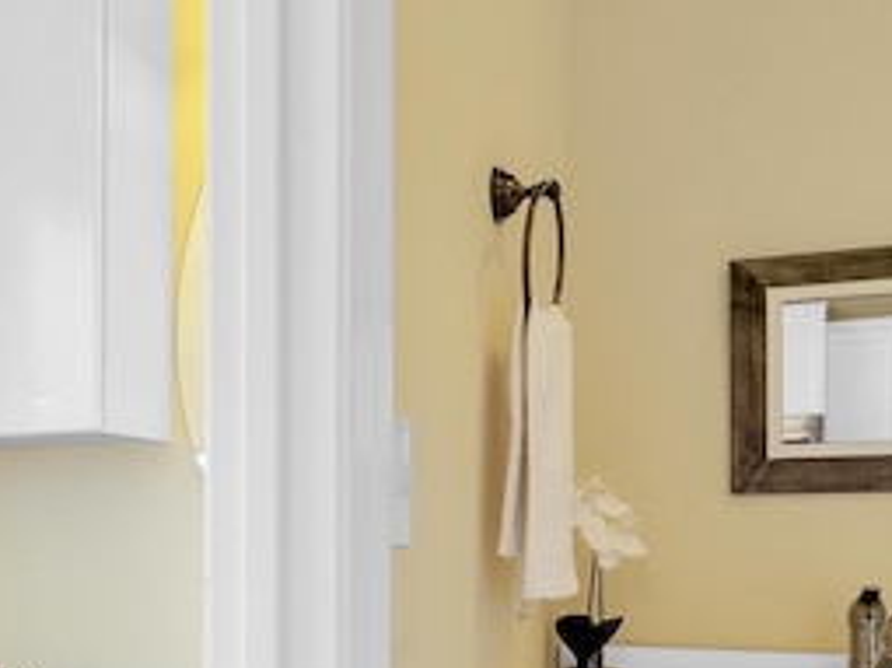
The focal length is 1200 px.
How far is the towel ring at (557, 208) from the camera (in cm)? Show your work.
Endpoints: (550, 180), (550, 305)
Physical span ≈ 17.8 cm
Span in the image = 305 − 180 = 125 px
Distance from the camera = focal length × physical span / span in the image = 1200 × 17.8 / 125 = 170.9 cm
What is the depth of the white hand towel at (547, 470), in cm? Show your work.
Endpoints: (543, 305), (551, 601)
Physical span ≈ 37.4 cm
Span in the image = √((551 − 543)² + (601 − 305)²) = 296 px
Distance from the camera = focal length × physical span / span in the image = 1200 × 37.4 / 296 = 151.6 cm
